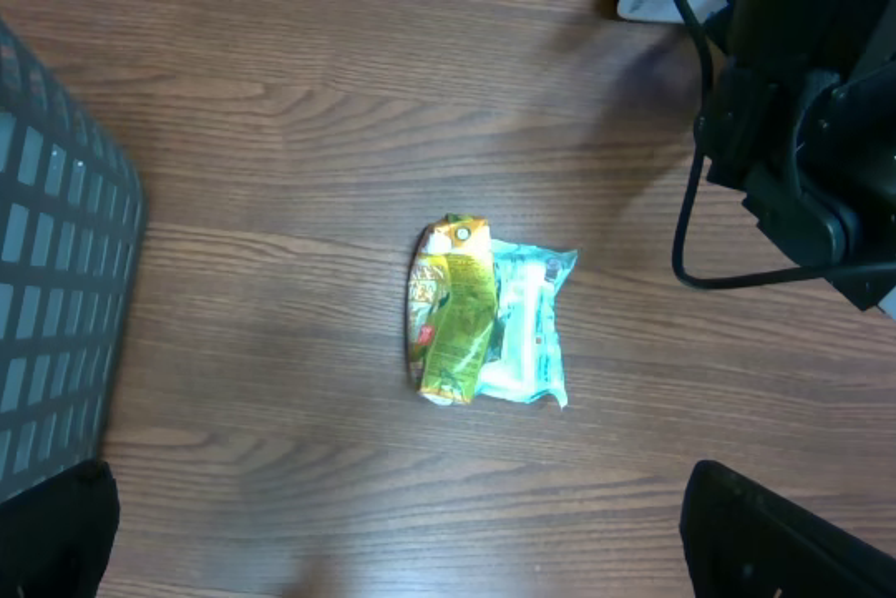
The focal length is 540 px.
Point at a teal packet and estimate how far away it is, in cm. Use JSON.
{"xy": [523, 372], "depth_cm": 40.1}
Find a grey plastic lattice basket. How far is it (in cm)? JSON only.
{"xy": [2, 201], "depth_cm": 23.0}
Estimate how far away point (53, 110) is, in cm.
26.0
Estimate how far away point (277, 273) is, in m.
0.434
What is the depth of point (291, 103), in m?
0.441
